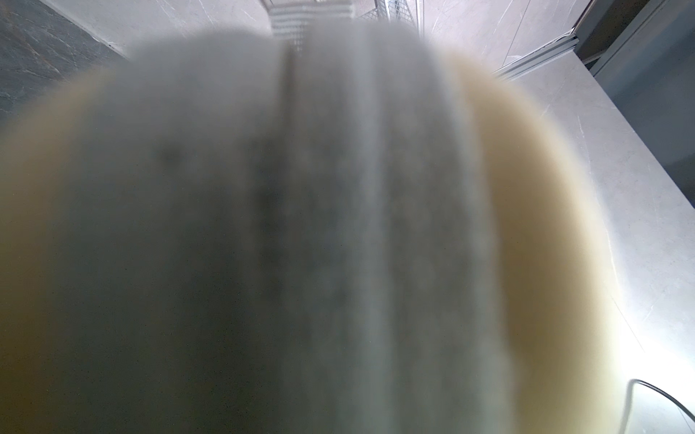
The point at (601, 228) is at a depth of 0.633 m.
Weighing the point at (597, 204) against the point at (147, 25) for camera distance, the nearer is the point at (147, 25).
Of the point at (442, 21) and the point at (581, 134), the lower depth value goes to the point at (442, 21).
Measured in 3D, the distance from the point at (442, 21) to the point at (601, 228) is 0.634 m.
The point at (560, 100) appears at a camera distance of 0.720 m.
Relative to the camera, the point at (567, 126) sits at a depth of 0.702 m.
